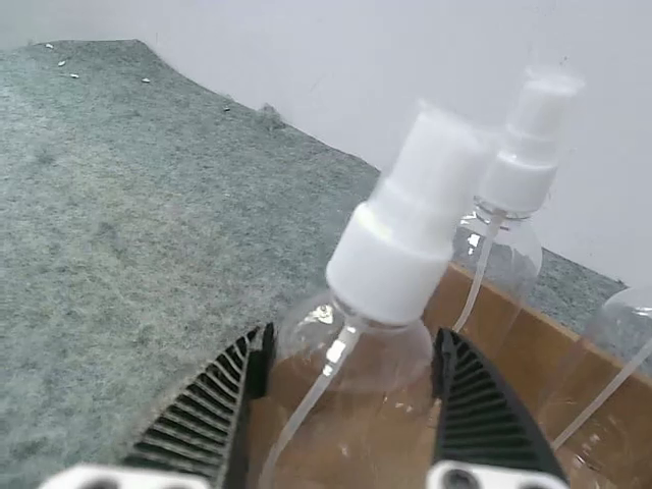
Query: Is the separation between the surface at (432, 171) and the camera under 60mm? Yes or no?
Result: No.
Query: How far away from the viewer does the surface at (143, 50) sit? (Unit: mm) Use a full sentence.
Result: The surface at (143, 50) is at a depth of 551mm.
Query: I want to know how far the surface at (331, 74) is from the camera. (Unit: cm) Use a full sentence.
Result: The surface at (331, 74) has a depth from the camera of 42.6cm.
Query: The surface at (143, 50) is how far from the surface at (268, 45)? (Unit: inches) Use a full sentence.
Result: A straight line from the surface at (268, 45) to the surface at (143, 50) would be 7.6in long.
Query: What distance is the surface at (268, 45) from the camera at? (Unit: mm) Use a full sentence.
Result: Seen from the camera, the surface at (268, 45) lies at a depth of 454mm.
